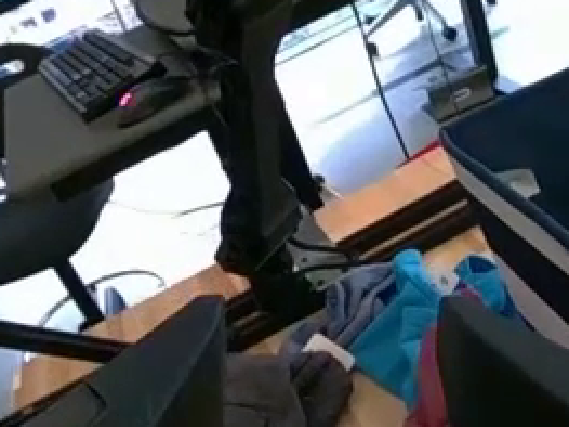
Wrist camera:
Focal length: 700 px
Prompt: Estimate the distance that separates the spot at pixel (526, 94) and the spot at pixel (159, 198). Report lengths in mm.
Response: 2390 millimetres

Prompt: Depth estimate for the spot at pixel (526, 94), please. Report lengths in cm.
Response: 48.6 centimetres

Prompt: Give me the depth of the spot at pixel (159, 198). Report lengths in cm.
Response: 278.0 centimetres

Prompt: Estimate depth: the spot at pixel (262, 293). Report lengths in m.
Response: 0.769 metres

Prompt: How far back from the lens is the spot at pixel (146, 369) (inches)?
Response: 3.1 inches

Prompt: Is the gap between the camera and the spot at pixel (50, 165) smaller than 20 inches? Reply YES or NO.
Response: NO

